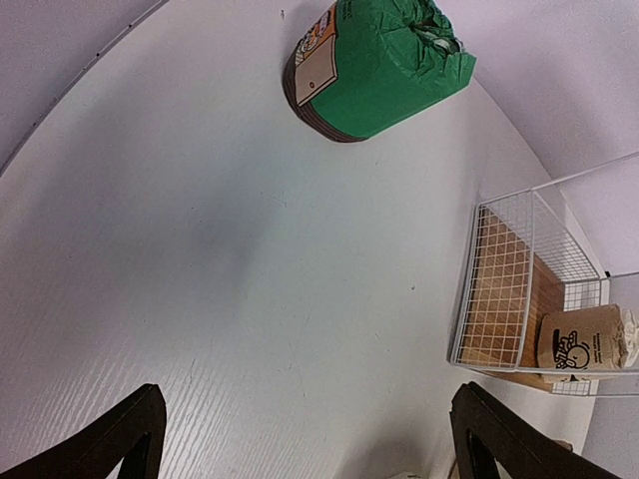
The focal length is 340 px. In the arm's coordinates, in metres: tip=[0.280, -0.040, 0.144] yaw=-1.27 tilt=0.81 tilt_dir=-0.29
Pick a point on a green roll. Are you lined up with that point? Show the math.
Green roll: at (375, 62)
Where the gripper would land if it went straight down: (202, 348)
Offset right in the picture ~ 0.072 m
Offset up in the picture ~ 0.182 m
Picture right, in the arm's axes = (cos(yaw), sin(yaw)) = (cos(-1.27), sin(-1.27)) = (0.296, -0.955)
Picture up, in the arm's axes = (-sin(yaw), cos(yaw)) = (0.955, 0.296)
Move = offset right * picture right + offset up * picture up = 0.072 * (0.296, -0.955) + 0.182 * (0.955, 0.296) = (0.195, -0.015) m
Target = tip + move = (0.280, -0.040) + (0.195, -0.015) = (0.475, -0.055) m
Length of the move = sqrt(0.195**2 + (-0.015)**2) = 0.196 m
Lined up (within 0.02 m)? 0.196 >= 0.02, so no
